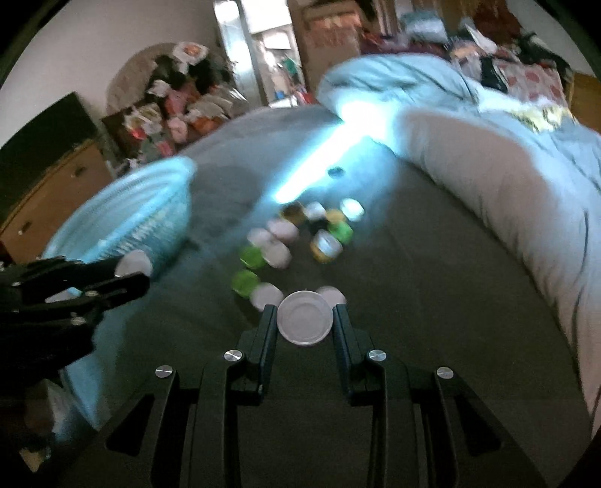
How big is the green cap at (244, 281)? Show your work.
True span ≈ 3.1 cm
Endpoints: (236, 292), (252, 272)
Apparent span = √((252 − 236)² + (292 − 272)²) = 26 px
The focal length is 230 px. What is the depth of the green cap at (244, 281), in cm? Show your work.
Depth = focal length × true span ÷ apparent span = 230 × 3.1 ÷ 26 = 27.4 cm
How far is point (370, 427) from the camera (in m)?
0.149
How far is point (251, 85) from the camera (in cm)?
205.9
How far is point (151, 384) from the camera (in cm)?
5.6
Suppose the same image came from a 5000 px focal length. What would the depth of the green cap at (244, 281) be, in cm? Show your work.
Depth = focal length × true span ÷ apparent span = 5000 × 3.1 ÷ 26 = 596.2 cm
